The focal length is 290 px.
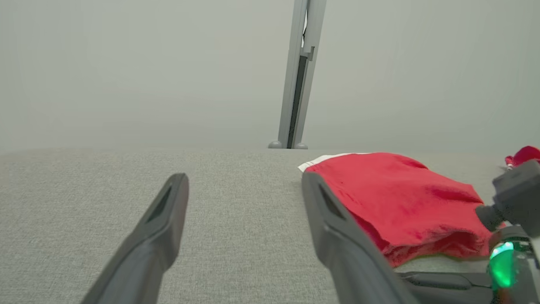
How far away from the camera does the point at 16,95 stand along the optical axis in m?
0.668

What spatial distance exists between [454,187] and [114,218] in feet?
1.159

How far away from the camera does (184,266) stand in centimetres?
23.8

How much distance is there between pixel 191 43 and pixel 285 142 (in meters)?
0.370

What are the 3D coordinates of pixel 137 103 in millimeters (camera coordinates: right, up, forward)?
(-347, 126, 730)

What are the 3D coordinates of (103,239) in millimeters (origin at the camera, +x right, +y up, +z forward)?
(-157, -83, 256)

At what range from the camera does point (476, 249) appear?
0.264 metres

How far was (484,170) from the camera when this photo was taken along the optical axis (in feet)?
1.605

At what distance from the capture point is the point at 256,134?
0.825 metres

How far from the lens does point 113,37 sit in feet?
2.142

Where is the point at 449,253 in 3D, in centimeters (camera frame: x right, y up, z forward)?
(16.9, -9.6, 27.5)

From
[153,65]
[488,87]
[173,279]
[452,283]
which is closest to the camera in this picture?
[452,283]

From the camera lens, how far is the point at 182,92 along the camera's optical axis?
0.736 meters

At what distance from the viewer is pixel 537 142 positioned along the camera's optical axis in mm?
944

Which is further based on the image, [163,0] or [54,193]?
[163,0]

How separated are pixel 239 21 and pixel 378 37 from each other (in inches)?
13.79

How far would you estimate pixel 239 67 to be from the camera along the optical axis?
28.85 inches

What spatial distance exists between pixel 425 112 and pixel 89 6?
0.908 meters

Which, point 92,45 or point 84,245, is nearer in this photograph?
point 84,245

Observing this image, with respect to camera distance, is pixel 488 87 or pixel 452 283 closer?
pixel 452 283

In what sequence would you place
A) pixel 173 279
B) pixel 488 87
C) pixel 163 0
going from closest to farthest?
pixel 173 279 < pixel 163 0 < pixel 488 87

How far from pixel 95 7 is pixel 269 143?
540mm

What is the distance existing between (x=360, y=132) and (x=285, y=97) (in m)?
0.250
